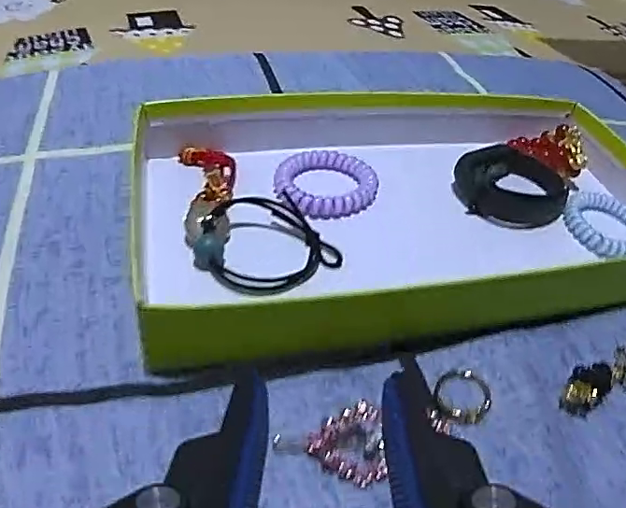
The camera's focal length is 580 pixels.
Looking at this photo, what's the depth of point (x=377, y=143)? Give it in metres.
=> Approximately 0.332 metres.
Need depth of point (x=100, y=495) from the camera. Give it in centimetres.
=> Somewhere near 15.9 centimetres.
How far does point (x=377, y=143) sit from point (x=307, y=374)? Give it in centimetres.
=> Looks like 17.3 centimetres.
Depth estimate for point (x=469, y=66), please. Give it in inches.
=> Looks like 17.7 inches.
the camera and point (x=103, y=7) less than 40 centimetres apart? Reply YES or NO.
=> NO
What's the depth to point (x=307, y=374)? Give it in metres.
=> About 0.204 metres from the camera.
